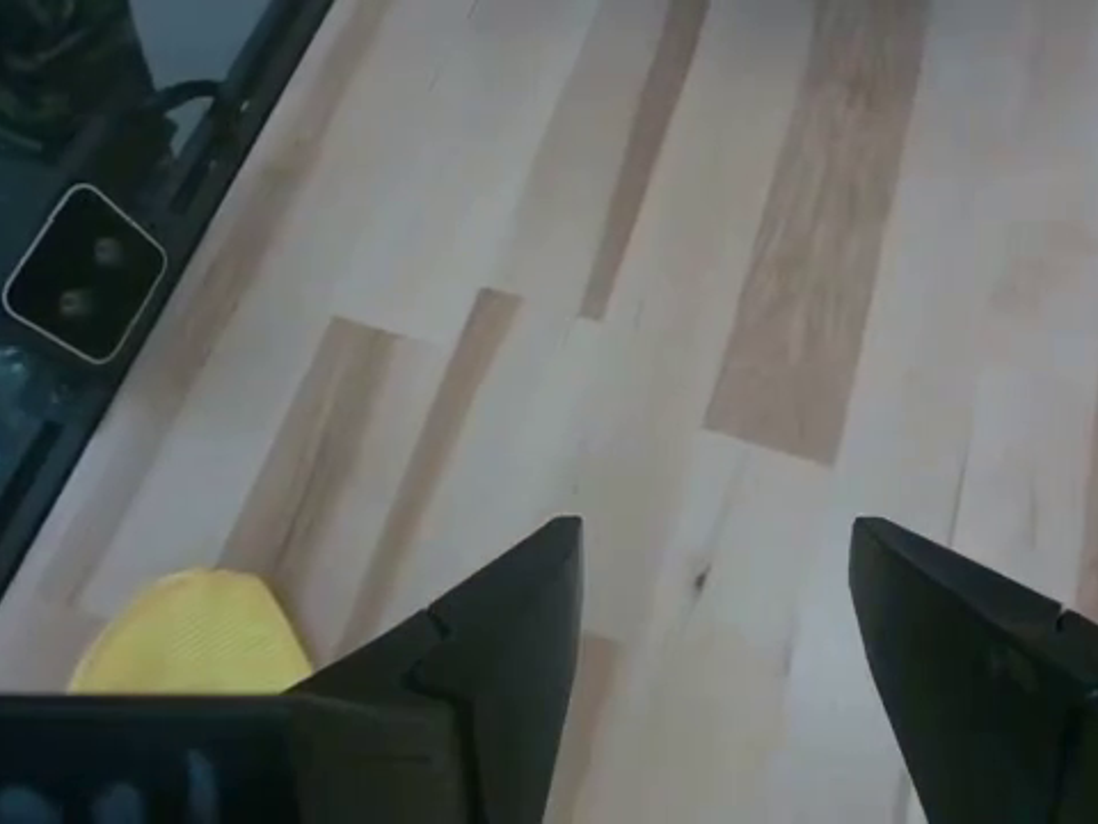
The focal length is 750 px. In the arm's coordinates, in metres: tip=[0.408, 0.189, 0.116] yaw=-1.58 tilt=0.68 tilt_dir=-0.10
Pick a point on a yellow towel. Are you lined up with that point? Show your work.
Yellow towel: at (184, 635)
Going straight down, the gripper lands at: (649, 606)
Offset right in the image ≈ -0.134 m
Offset up in the image ≈ -0.011 m
Image right, in the arm's axes = (cos(yaw), sin(yaw)) = (cos(-1.58), sin(-1.58)) = (-0.009, -1.000)
Image up, in the arm's axes = (-sin(yaw), cos(yaw)) = (1.000, -0.009)
Move = offset right · image right + offset up · image up = -0.134 · (-0.009, -1.000) + (-0.011) · (1.000, -0.009) = (-0.010, 0.134) m
New position = tip + move = (0.408, 0.189) + (-0.010, 0.134) = (0.398, 0.323) m
Length of the move = √((-0.010)² + 0.134²) = 0.134 m
Lined up (within 0.02 m)? 0.134 ≥ 0.02, so no
